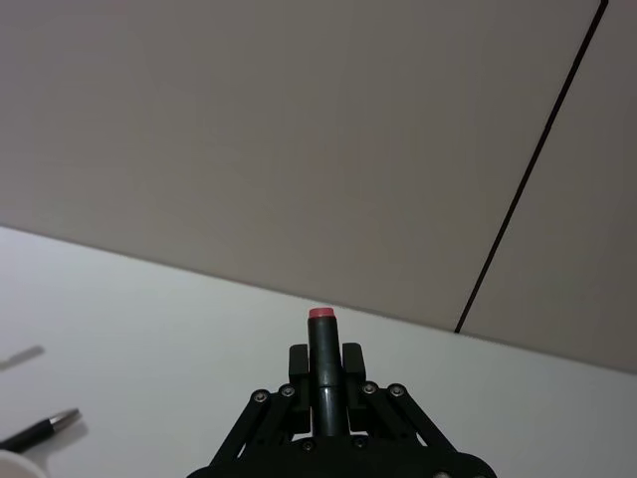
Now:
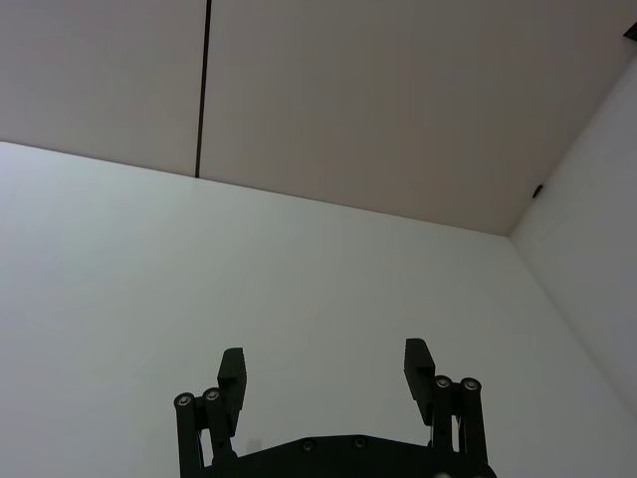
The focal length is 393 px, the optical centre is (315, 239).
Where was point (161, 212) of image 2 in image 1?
[441, 396]
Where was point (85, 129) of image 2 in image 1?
[345, 279]
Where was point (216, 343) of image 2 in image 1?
out of view
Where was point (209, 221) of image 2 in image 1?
[500, 413]
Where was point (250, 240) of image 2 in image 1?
[563, 451]
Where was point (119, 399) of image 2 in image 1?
out of view
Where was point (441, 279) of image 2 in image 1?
out of view
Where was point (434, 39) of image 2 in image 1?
out of view
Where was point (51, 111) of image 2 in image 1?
[316, 260]
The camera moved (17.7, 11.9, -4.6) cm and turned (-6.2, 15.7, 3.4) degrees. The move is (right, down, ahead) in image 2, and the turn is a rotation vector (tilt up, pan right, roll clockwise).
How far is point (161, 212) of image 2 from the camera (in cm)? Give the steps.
In image 1: (441, 396)
Lens distortion: small
Corrected for the turn = (441, 396) rotated by (6.2, -15.7, -3.4) degrees = (334, 338)
Parallax in x = 334 - 161 = 173 px
Pixels from centre = 334 - 315 = 19 px
Depth = (focal length * move right - pixels from centre * move ahead) / parallax = (393 * 17.7 - 19 * (-4.6)) / 173 = (6956.1 - (-87.4)) / 173 = 7043.5 / 173 = 40.7 cm
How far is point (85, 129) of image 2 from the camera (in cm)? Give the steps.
In image 1: (345, 279)
Lens distortion: small
Corrected for the turn = (345, 279) rotated by (6.2, -15.7, -3.4) degrees = (237, 238)
Parallax in x = 237 - 85 = 152 px
Pixels from centre = 237 - 315 = -78 px
Depth = (focal length * move right - pixels from centre * move ahead) / parallax = (393 * 17.7 - (-78) * (-4.6)) / 152 = (6956.1 - 358.8) / 152 = 6597.3 / 152 = 43.4 cm
